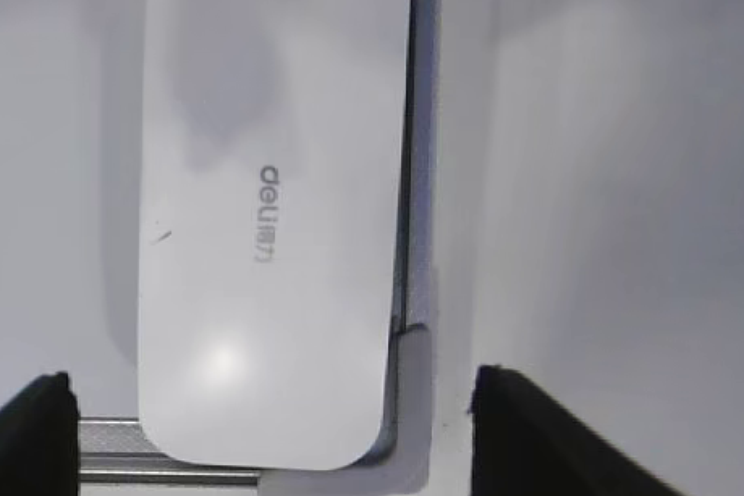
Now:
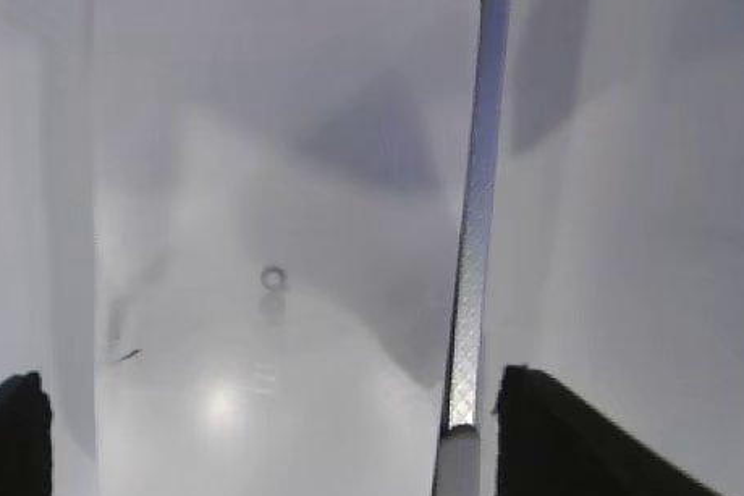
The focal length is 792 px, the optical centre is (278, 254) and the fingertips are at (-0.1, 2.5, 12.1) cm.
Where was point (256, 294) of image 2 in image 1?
[256, 186]
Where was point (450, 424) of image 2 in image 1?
[407, 321]
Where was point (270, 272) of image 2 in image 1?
[267, 170]
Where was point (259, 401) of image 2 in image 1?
[258, 272]
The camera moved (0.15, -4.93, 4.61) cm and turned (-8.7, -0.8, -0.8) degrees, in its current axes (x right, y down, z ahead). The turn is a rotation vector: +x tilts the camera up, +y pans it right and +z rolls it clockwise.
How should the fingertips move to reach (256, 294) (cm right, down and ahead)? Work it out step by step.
Match in image 1: (256, 186)
Lens distortion: small
Without the rotation = (256, 186) rotated by (8.7, 0.8, 0.8) degrees = (269, 62)
Parallax in y = 62 − 294 = -232 px
Pixels from centre = 62 − 254 = -192 px
Depth = (focal length × move down − pixels from centre × move ahead) / parallax = (792 × (-4.93) − (-192) × 4.61) / (-232) = (-3904.56 − (-885.12)) / (-232) = -3019.44 / (-232) = 13.0 cm
Right of the camera = (x − centre x) × depth / focal length = (256 − 278) × 13.0 / 792 = -0.4 cm
Down from the camera = (y − centre y) × depth / focal length = (294 − 254) × 13.0 / 792 = 0.7 cm
From the fingertips = (right, down, depth) − fingertips = (-0.4, 0.7, 13.0) − (-0.1, 2.5, 12.1) = (-0.3, -1.8, 0.9) cm
Would closing now pinch that exact spot? no
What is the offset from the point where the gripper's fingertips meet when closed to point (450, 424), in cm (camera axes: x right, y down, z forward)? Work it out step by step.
Match in image 1: (407, 321)
Lens distortion: small
Without the rotation = (407, 321) rotated by (8.7, 0.8, 0.8) degrees = (418, 202)
Parallax in y = 202 − 424 = -222 px
Pixels from centre = 202 − 254 = -52 px
Depth = (focal length × move down − pixels from centre × move ahead) / parallax = (792 × (-4.93) − (-52) × 4.61) / (-222) = (-3904.56 − (-239.72)) / (-222) = -3664.84 / (-222) = 16.5 cm
Right of the camera = (x − centre x) × depth / focal length = (450 − 278) × 16.5 / 792 = 3.6 cm
Down from the camera = (y − centre y) × depth / focal length = (424 − 254) × 16.5 / 792 = 3.5 cm
From the fingertips = (right, down, depth) − fingertips = (3.6, 3.5, 16.5) − (-0.1, 2.5, 12.1) = (3.7, 1.0, 4.4) cm
Would closing now pinch that exact spot? no
